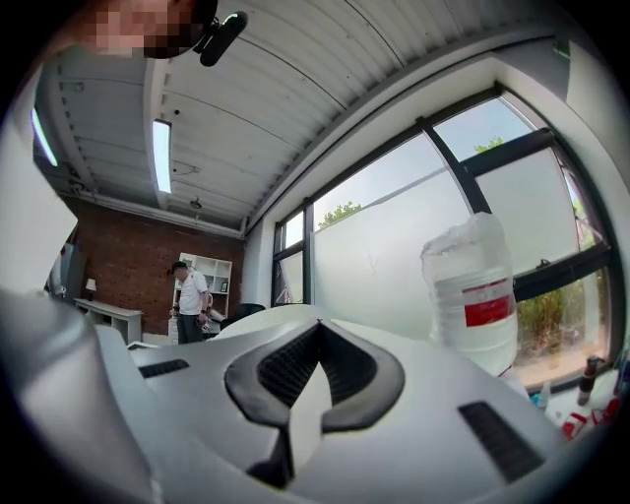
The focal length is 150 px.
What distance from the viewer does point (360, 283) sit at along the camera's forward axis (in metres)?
1.271

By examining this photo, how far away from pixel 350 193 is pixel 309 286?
3.830 ft

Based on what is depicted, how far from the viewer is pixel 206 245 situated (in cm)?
276.2

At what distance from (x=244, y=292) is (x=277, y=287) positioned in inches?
35.61

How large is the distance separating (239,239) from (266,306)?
6.007ft

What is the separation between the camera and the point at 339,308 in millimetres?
1398

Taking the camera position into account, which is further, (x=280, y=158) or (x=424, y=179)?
(x=280, y=158)

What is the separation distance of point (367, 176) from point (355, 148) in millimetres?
315

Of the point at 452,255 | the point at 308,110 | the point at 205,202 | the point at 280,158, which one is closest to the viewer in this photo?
the point at 452,255

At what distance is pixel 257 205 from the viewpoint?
2.692m

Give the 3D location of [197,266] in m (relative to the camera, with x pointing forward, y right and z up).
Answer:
(2.367, -2.295, -0.361)

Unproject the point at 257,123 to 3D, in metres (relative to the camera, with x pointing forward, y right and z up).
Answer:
(1.247, -0.644, 1.321)

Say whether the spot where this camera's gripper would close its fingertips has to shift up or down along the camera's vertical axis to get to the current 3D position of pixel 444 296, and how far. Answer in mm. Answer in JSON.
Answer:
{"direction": "down", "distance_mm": 83}

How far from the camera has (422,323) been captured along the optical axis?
2.686 feet

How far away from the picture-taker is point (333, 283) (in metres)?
1.525

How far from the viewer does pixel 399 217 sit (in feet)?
3.586

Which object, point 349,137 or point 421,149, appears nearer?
point 421,149

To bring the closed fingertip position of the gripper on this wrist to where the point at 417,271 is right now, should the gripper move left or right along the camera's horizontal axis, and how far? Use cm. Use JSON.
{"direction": "right", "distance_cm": 70.6}

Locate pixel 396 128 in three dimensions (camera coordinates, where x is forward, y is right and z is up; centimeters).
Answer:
(105.4, 71.9, 109.3)

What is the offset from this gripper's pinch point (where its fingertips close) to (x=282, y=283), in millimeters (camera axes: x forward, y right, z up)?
(2303, -593, -561)

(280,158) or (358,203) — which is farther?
(280,158)

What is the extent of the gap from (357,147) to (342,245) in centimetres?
102.3

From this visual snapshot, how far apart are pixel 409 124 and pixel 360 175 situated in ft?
2.290

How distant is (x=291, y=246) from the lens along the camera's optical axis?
2206mm

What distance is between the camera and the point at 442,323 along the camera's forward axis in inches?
12.63

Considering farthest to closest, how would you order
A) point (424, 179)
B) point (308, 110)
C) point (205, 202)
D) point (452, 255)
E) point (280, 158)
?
point (205, 202) → point (280, 158) → point (308, 110) → point (424, 179) → point (452, 255)

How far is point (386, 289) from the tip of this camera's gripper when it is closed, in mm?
1148
